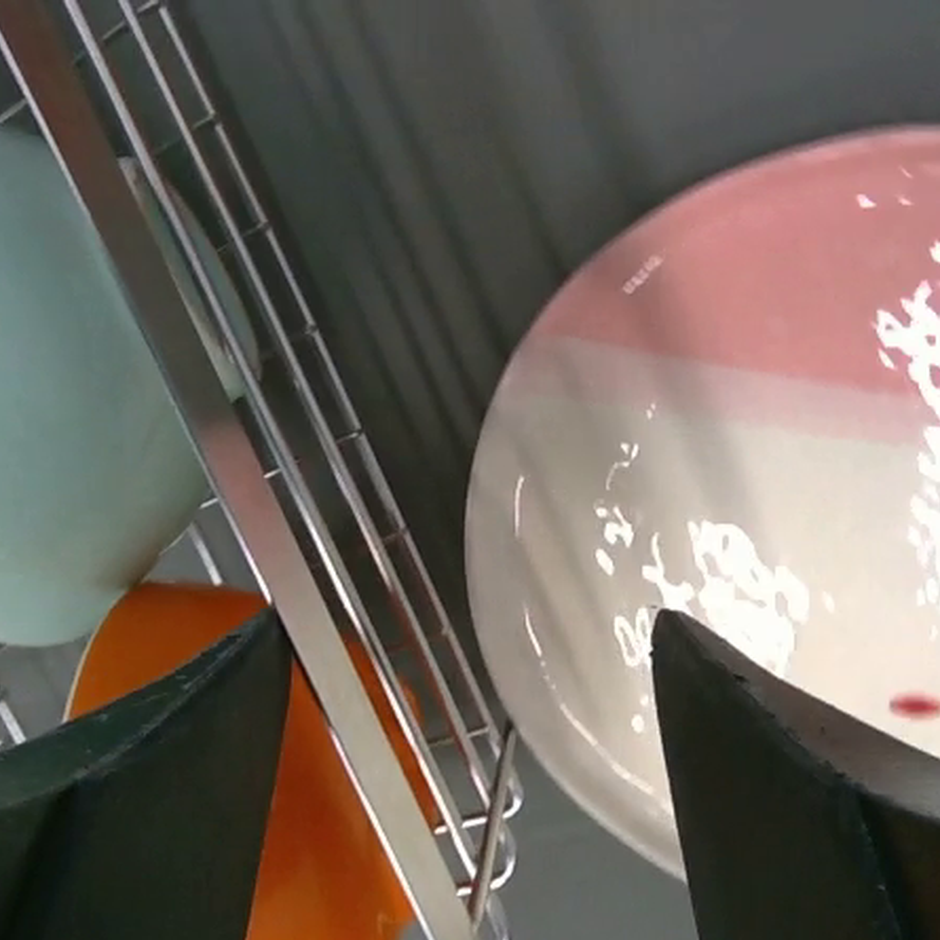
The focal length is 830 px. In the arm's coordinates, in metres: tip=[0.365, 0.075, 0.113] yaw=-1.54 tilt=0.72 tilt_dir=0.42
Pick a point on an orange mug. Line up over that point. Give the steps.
Orange mug: pixel (324, 867)
Spot straight below the gripper: (583, 517)
Error right in the picture: about -0.026 m
Error up in the picture: about -0.048 m
Picture right, in the arm's axes = (cos(yaw), sin(yaw)) = (cos(-1.54), sin(-1.54)) = (0.031, -1.000)
Picture up, in the arm's axes = (-sin(yaw), cos(yaw)) = (1.000, 0.031)
Move = error right * picture right + error up * picture up = -0.026 * (0.031, -1.000) + (-0.048) * (1.000, 0.031) = (-0.049, 0.025) m
Goal = tip + move = (0.365, 0.075) + (-0.049, 0.025) = (0.316, 0.100) m
Distance to move = sqrt((-0.049)^2 + 0.025^2) = 0.055 m
Lined up before moving (within 0.02 m)? 0.055 >= 0.02, so no
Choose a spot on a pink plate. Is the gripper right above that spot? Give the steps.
Pink plate: pixel (841, 412)
Spot straight below the gripper: (583, 517)
Error right in the picture: about 0.066 m
Error up in the picture: about 0.032 m
Picture right, in the arm's axes = (cos(yaw), sin(yaw)) = (cos(-1.54), sin(-1.54)) = (0.031, -1.000)
Picture up, in the arm's axes = (-sin(yaw), cos(yaw)) = (1.000, 0.031)
Move = error right * picture right + error up * picture up = 0.066 * (0.031, -1.000) + 0.032 * (1.000, 0.031) = (0.034, -0.065) m
Goal = tip + move = (0.365, 0.075) + (0.034, -0.065) = (0.399, 0.010) m
Distance to move = sqrt(0.034^2 + (-0.065)^2) = 0.073 m
Lined up (within 0.02 m)? 0.073 >= 0.02, so no
